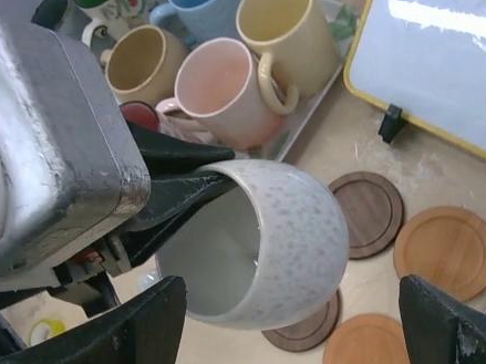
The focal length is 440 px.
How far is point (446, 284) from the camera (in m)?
0.380
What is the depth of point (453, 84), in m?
0.376
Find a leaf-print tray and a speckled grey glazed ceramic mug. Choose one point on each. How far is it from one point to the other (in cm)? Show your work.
Leaf-print tray: pixel (343, 18), depth: about 49.0 cm
Speckled grey glazed ceramic mug: pixel (261, 253), depth: about 19.5 cm
Gap across the image: about 26.5 cm
Depth gap = 49.0 - 19.5 = 29.5 cm
Straight-line distance = sqrt(gap across the image^2 + depth gap^2) = sqrt(26.5^2 + 29.5^2) = 39.7 cm
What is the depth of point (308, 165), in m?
0.470
